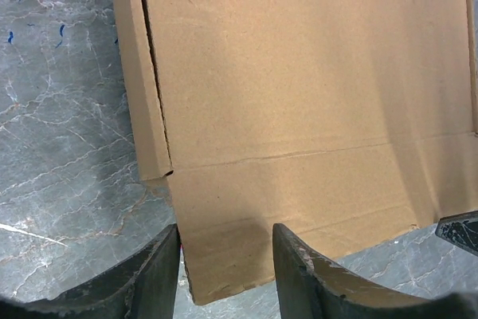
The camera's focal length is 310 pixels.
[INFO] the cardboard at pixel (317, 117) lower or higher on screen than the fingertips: Higher
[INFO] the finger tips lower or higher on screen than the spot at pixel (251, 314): Higher
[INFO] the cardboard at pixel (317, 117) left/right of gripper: Right
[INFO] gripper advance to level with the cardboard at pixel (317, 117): 6cm
